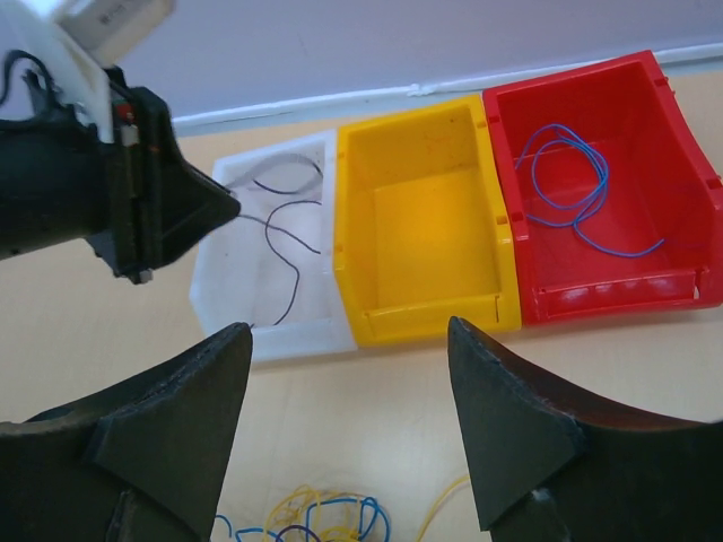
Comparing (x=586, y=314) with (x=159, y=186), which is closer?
(x=159, y=186)

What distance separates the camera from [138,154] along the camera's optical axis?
0.689 ft

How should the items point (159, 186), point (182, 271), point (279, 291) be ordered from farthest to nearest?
point (182, 271) → point (279, 291) → point (159, 186)

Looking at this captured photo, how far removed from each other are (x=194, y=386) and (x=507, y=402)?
0.226 feet

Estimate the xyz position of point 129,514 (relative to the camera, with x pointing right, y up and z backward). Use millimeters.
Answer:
(-40, -41, -75)

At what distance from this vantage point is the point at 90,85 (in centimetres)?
18.2

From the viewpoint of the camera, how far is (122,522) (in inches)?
2.87

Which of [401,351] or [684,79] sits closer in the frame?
[401,351]

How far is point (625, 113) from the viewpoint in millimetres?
348

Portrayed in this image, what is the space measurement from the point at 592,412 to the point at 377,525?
273 mm

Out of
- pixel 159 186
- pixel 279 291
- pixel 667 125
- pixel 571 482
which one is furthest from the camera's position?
pixel 279 291

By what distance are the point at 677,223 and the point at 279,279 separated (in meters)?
0.32

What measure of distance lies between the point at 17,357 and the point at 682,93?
0.71 metres

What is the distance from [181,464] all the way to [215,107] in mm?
563

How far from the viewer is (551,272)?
0.34 meters

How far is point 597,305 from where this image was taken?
0.29m

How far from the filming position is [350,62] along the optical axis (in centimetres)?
48.2

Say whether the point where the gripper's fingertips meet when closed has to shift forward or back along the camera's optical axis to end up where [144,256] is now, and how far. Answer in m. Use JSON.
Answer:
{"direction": "forward", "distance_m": 0.086}

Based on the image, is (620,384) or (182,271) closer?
(620,384)

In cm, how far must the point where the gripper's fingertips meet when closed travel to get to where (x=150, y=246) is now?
14.1

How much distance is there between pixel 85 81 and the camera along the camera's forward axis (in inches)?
7.12

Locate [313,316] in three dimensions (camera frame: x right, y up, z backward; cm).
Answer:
(-4.3, -3.7, -38.5)

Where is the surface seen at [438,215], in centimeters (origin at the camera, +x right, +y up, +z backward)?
(6.6, 5.2, -39.4)

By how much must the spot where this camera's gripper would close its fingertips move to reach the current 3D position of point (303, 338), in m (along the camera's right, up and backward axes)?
(-0.042, -0.030, -0.196)

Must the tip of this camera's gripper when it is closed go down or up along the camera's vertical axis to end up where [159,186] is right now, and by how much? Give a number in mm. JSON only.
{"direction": "up", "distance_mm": 64}

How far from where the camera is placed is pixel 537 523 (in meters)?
0.08

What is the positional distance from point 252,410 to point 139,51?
0.43 m
